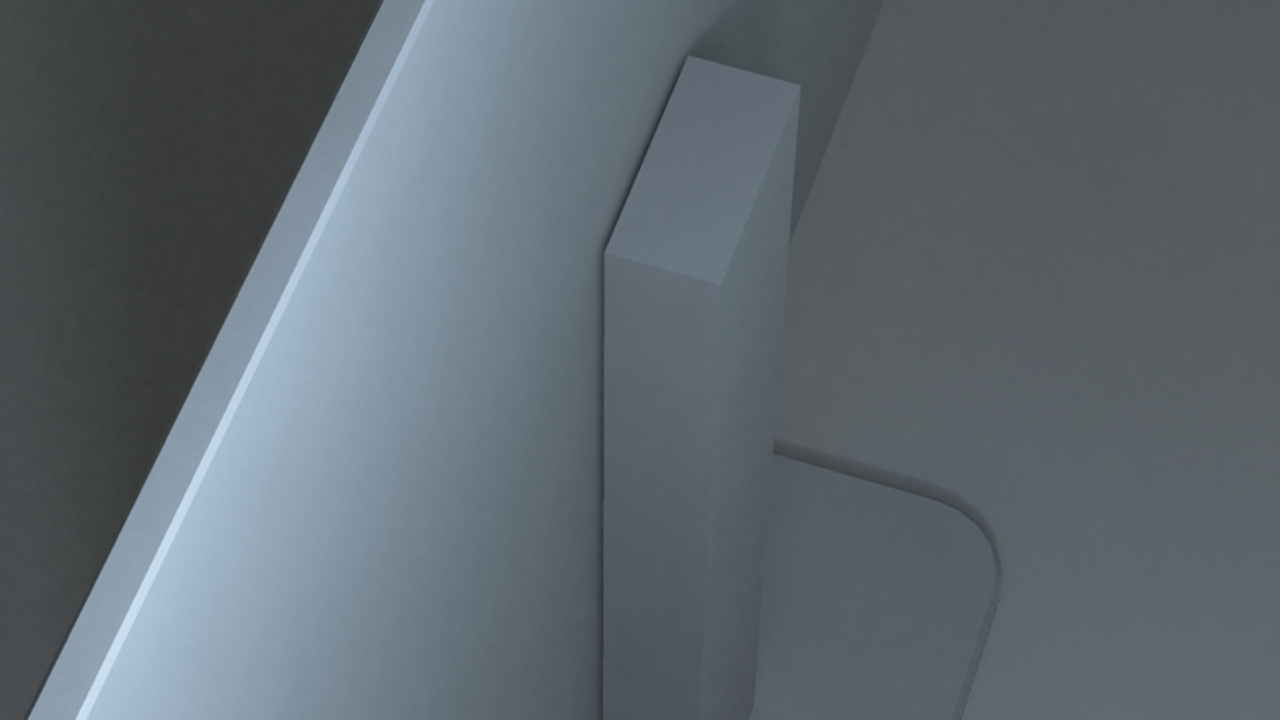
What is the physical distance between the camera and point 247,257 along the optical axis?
1064mm

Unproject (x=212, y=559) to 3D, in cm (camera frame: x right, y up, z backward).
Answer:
(-6.2, -2.9, -50.8)

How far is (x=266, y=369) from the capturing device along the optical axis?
50.8 centimetres

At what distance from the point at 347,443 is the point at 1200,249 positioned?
1.808ft

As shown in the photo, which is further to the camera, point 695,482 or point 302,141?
point 302,141

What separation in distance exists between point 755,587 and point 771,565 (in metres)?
0.092

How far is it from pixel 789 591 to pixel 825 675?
0.093 ft

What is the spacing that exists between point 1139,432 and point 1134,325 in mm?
38

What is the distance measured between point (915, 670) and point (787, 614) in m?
0.039

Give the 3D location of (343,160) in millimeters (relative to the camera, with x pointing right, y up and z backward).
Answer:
(-44, 30, -523)

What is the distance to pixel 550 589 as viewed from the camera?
0.772 m

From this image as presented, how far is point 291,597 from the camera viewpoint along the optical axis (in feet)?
1.830

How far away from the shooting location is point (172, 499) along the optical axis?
489 mm

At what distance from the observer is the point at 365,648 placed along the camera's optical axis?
2.023 feet

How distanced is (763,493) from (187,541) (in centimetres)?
38.4

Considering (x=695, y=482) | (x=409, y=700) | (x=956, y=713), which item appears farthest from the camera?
(x=956, y=713)

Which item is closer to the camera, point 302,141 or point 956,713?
point 956,713

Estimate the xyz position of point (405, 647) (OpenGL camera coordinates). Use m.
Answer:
(-0.043, -0.053, -0.648)

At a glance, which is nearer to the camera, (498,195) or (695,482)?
(498,195)

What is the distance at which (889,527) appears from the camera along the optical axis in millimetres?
1000

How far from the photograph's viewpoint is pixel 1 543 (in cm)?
100.6

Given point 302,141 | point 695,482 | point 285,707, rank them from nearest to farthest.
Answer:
point 285,707 → point 695,482 → point 302,141

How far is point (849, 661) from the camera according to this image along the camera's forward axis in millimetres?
975
